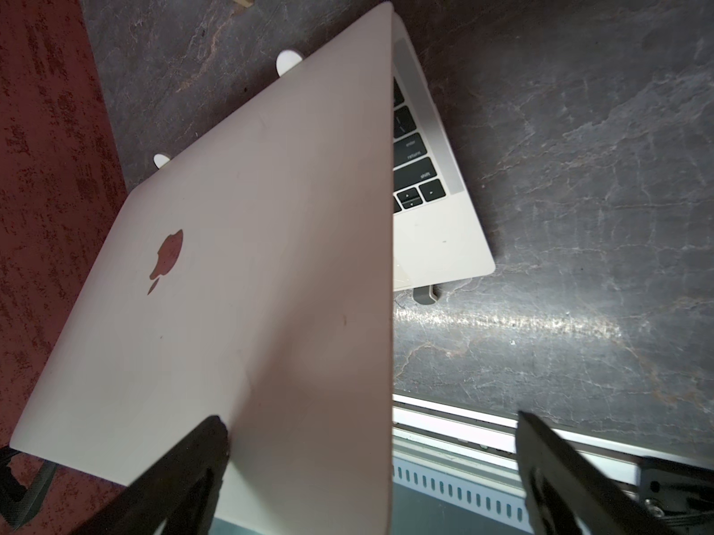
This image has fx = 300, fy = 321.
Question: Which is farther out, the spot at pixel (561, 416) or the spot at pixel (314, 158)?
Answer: The spot at pixel (561, 416).

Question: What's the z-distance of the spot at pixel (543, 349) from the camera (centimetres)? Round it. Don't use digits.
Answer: Twenty-nine centimetres.

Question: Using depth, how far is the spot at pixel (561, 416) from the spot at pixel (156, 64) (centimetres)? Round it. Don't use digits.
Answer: Sixty-eight centimetres.

